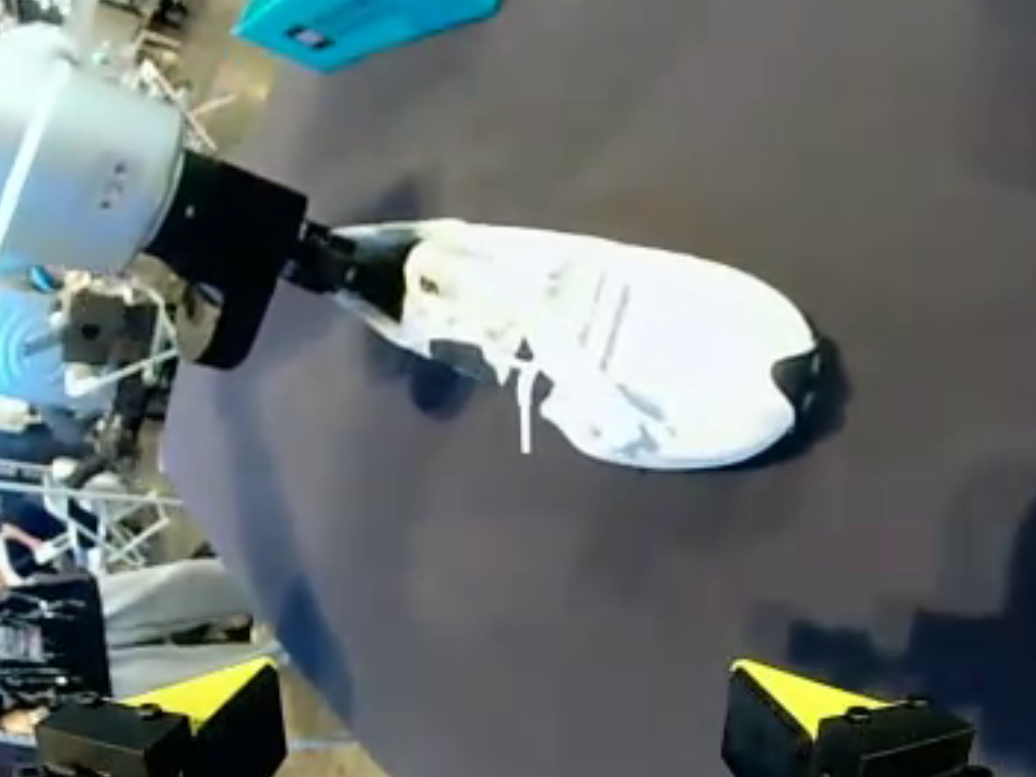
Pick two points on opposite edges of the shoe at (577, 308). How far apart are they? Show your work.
Physical size ≈ 9.2 cm
Edge pixels: (561, 430), (587, 237)
Size in pixels = √((587 - 561)² + (430 - 237)²) = 195 px
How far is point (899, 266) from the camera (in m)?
0.237
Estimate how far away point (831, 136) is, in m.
0.260
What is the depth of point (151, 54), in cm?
524.9
